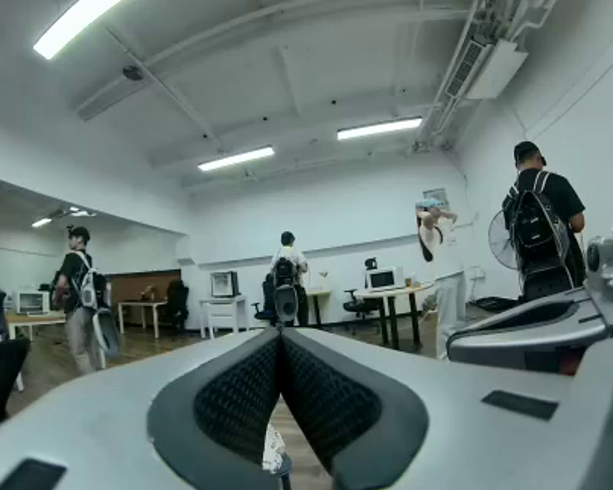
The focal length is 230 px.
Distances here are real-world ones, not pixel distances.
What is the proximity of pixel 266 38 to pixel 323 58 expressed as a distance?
2.411ft

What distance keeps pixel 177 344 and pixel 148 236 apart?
8.356 ft

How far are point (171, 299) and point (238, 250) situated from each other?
1628mm

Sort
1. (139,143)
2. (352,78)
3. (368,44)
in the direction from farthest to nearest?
(139,143) > (352,78) > (368,44)

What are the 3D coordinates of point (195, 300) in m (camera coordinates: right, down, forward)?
(-2.151, 1.147, 4.176)

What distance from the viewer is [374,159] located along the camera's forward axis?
4.007 meters

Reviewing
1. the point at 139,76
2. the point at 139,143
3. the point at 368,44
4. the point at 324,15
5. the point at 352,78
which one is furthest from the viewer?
the point at 139,143

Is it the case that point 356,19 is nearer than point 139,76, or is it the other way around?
point 139,76

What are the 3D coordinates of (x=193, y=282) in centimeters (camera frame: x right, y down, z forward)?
(-220.4, 78.7, 421.0)

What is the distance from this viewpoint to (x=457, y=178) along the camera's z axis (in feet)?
12.588

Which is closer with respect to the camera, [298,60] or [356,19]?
[356,19]

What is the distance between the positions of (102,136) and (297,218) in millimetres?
3379

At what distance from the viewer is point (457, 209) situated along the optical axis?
3804 millimetres

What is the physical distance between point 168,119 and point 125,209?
1438mm

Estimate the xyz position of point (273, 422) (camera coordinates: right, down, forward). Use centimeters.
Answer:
(-18.9, 122.5, 138.9)

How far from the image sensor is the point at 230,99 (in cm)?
246.0

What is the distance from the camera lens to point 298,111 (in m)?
2.781

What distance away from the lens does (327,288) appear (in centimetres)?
401.3

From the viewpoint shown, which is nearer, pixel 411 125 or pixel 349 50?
pixel 349 50

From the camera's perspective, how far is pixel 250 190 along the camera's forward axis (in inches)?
166.05

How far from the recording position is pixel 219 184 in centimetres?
427.2

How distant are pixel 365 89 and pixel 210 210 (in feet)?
11.463

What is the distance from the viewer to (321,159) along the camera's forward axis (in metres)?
3.757
